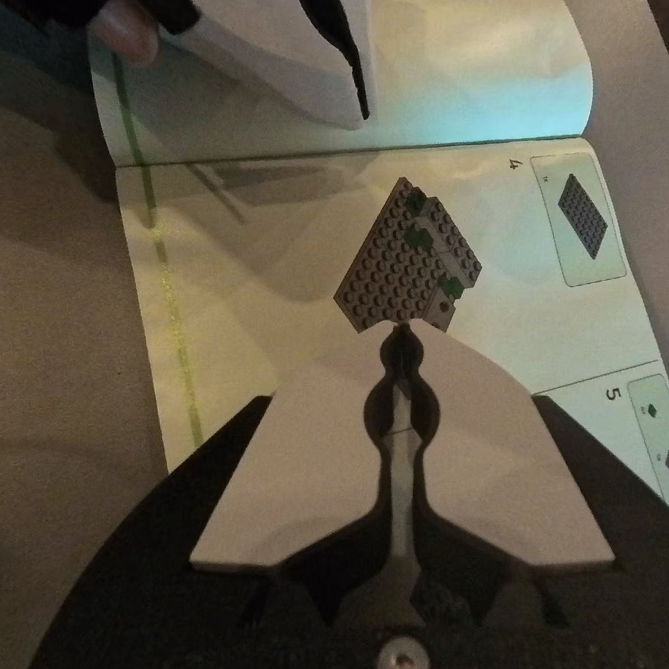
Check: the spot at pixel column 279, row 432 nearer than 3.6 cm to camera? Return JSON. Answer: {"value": false}
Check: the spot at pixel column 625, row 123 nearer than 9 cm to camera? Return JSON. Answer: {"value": false}
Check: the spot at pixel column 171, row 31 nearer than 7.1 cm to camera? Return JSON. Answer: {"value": false}
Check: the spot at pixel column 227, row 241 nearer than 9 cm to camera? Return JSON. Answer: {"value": false}
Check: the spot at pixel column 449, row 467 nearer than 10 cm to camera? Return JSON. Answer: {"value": true}
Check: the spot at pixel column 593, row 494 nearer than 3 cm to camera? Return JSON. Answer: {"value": false}
